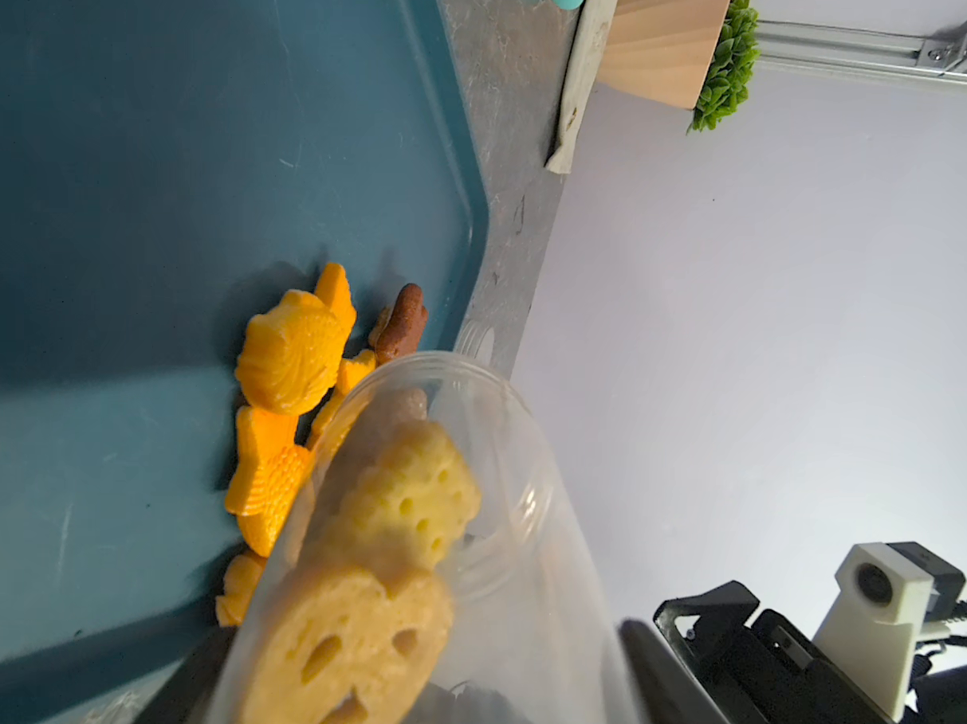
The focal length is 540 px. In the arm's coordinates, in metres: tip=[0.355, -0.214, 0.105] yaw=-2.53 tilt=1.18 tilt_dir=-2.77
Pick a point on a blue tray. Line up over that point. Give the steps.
Blue tray: pixel (26, 118)
Going straight down, the gripper lands at: (76, 498)
Offset right in the picture ≈ 0.022 m (measured parallel to the ground, though from here the point appears left of the landing spot)
Offset up in the picture ≈ 0.071 m
Picture right, in the arm's axes = (cos(yaw), sin(yaw)) = (cos(-2.53), sin(-2.53)) = (-0.819, -0.574)
Picture up, in the arm's axes = (-sin(yaw), cos(yaw)) = (0.574, -0.819)
Move = offset right × picture right + offset up × picture up = 0.022 × (-0.819, -0.574) + 0.071 × (0.574, -0.819) = (0.023, -0.071) m
New position = tip + move = (0.355, -0.214) + (0.023, -0.071) = (0.378, -0.285) m
Length of the move = √(0.023² + (-0.071)²) = 0.075 m
Lined up before moving (within 0.02 m)? 0.075 ≥ 0.02, so no
